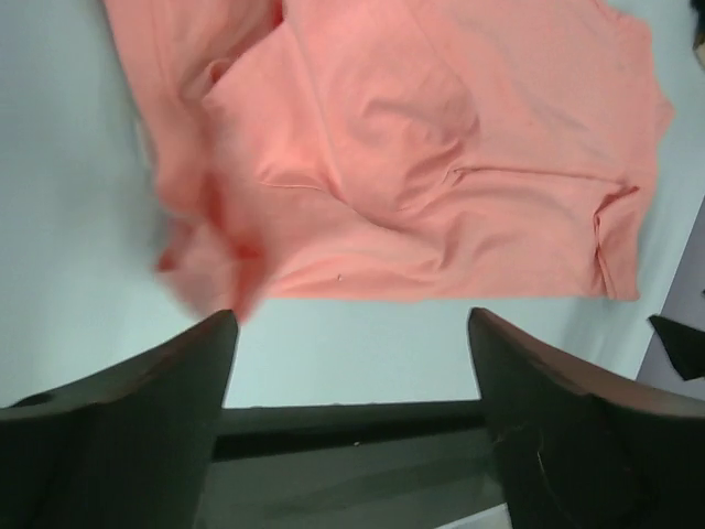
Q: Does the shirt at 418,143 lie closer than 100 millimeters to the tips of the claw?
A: no
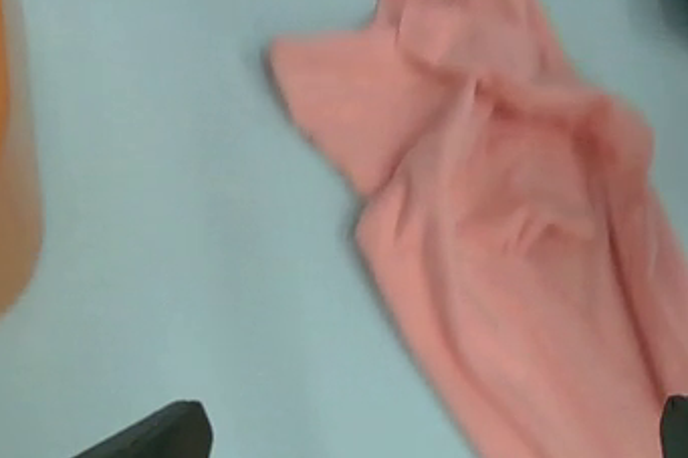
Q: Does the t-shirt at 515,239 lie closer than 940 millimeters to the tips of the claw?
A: yes
